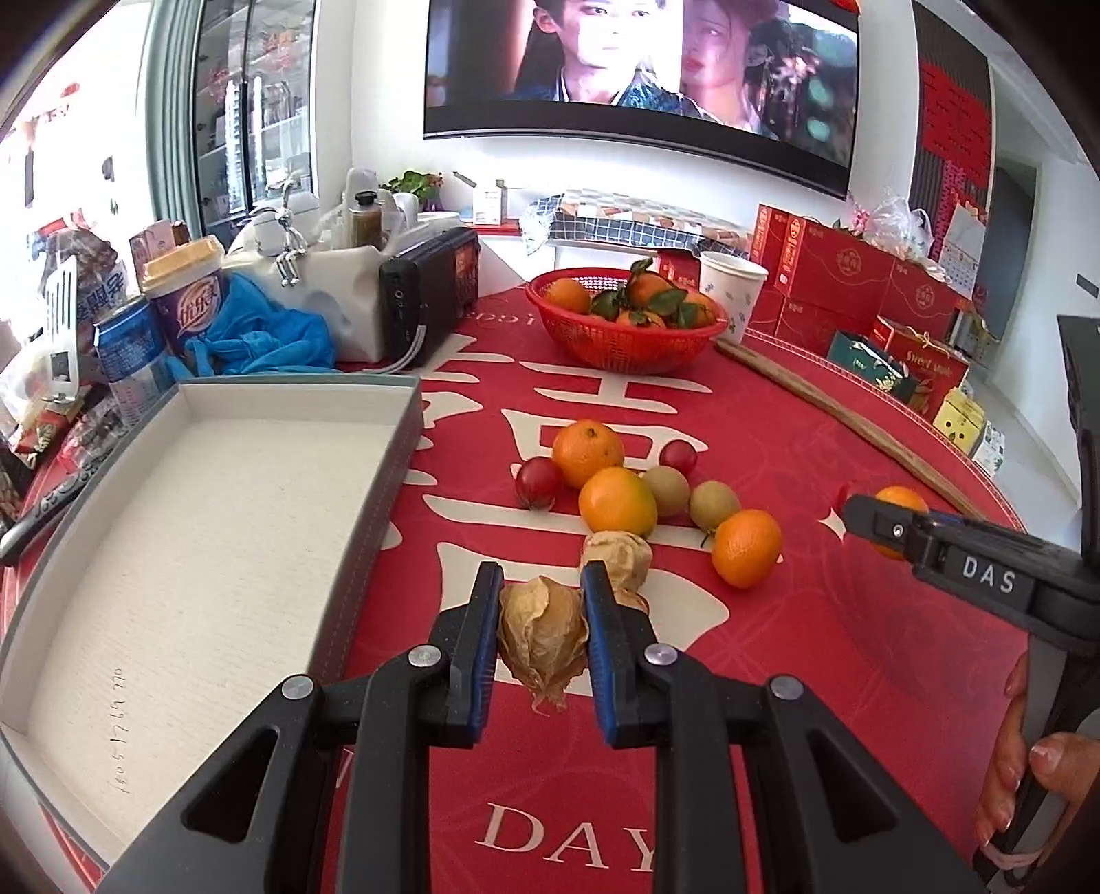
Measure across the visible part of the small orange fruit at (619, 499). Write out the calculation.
Real size ~ 3.4 cm
Opposite edges: (579, 496), (656, 503)
Size in pixels = sqrt((656 - 579)**2 + (503 - 496)**2) = 77 px
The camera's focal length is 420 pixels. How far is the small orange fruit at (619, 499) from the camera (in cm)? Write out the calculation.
Depth = focal length * real size / size in pixels = 420 * 3.4 / 77 = 18.5 cm
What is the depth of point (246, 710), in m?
0.115
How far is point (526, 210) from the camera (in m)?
1.461
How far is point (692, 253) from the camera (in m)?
1.316
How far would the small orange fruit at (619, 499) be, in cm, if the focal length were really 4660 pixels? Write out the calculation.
Depth = focal length * real size / size in pixels = 4660 * 3.4 / 77 = 205.8 cm
